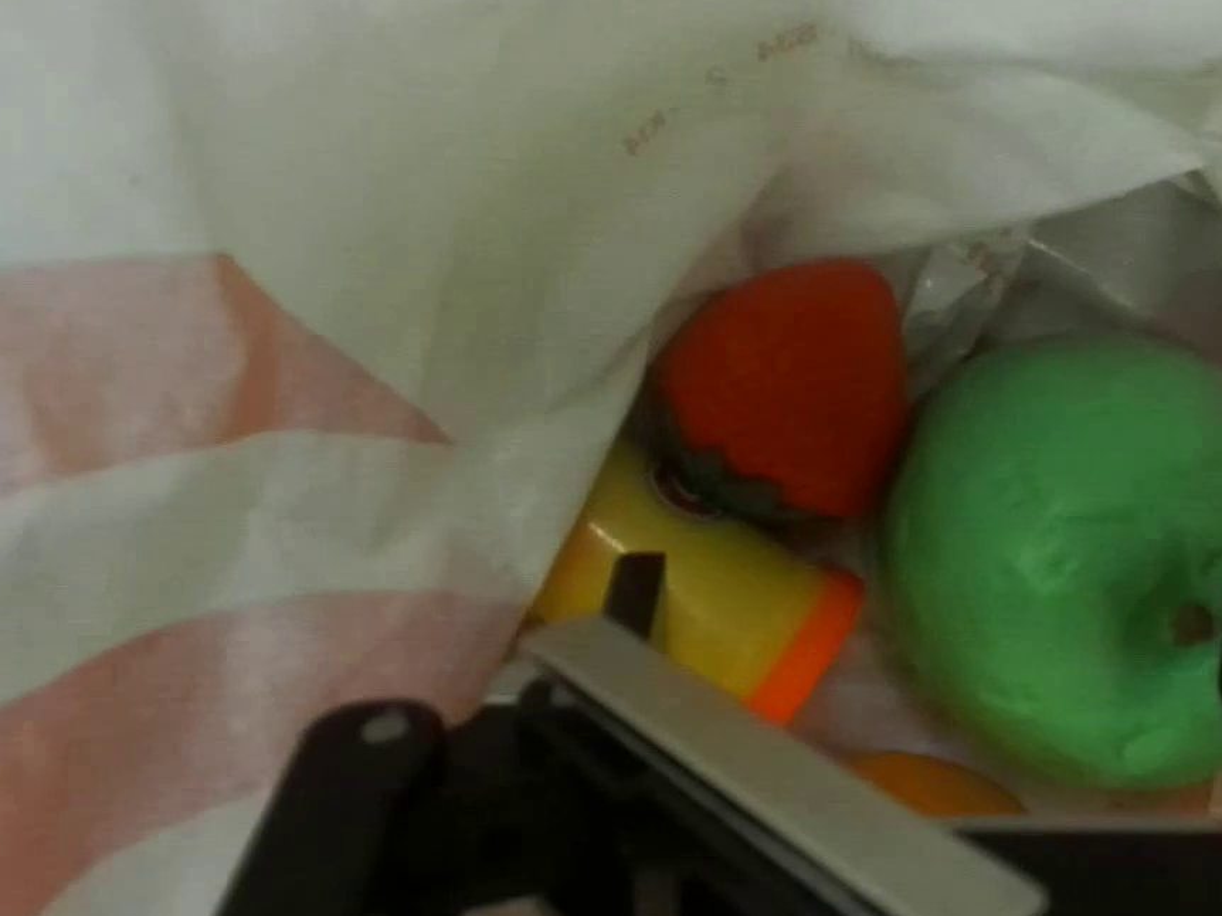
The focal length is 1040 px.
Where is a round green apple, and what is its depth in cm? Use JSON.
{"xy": [1088, 542], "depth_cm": 16.0}
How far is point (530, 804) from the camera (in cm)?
10.8
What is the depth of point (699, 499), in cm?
18.2
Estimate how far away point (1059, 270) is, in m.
0.205
